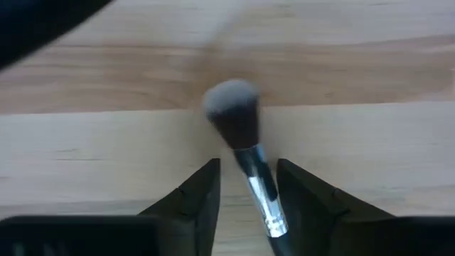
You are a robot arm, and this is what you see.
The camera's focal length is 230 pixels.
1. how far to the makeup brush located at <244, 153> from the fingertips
1.0 centimeters
